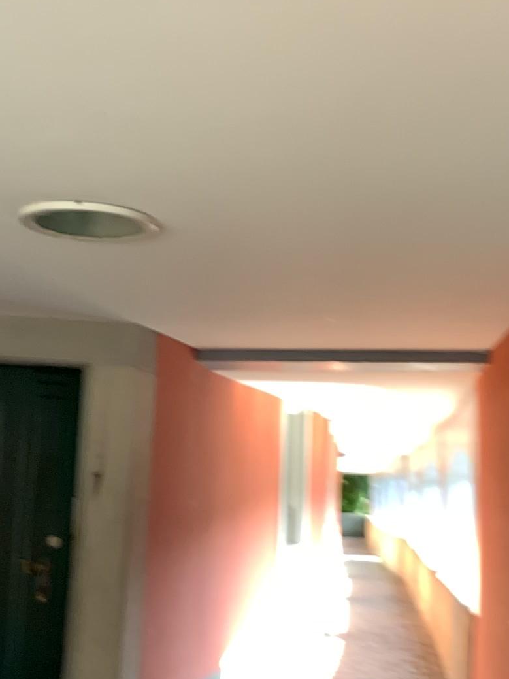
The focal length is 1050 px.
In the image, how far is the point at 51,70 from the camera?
1.94 metres

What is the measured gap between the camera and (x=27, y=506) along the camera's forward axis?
4.66 m

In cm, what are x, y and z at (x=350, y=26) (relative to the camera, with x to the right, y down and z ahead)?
(16, -51, 171)

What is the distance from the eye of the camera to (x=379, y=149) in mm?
2286

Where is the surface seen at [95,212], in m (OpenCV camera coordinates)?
(-0.43, -0.34, 2.87)

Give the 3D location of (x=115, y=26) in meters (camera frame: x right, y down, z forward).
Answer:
(-0.23, -0.51, 1.76)

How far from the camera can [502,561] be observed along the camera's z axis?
4.20 meters

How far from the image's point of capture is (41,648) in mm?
4589

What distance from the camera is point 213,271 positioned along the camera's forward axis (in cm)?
358

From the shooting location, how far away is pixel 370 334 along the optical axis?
4694 millimetres

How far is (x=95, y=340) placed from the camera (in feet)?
15.4

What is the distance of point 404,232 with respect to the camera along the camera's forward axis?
2972mm
